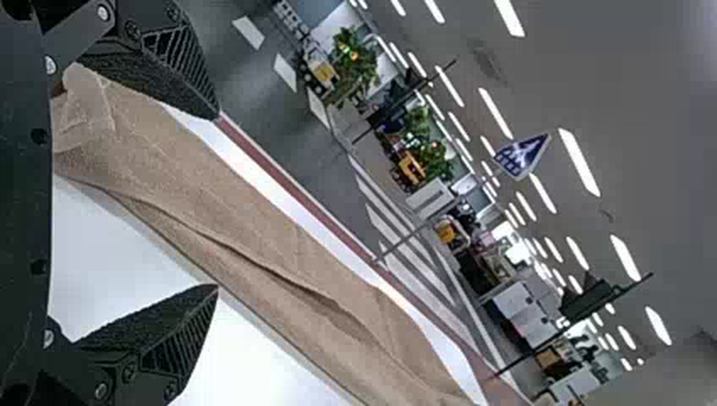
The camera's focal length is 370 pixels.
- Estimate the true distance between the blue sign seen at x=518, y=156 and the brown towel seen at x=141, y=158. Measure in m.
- roughly 3.422 m
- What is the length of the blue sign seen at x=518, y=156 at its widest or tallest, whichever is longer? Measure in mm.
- Around 437 mm, longest side.
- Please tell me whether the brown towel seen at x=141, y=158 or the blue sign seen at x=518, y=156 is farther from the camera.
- The blue sign lies farther out.
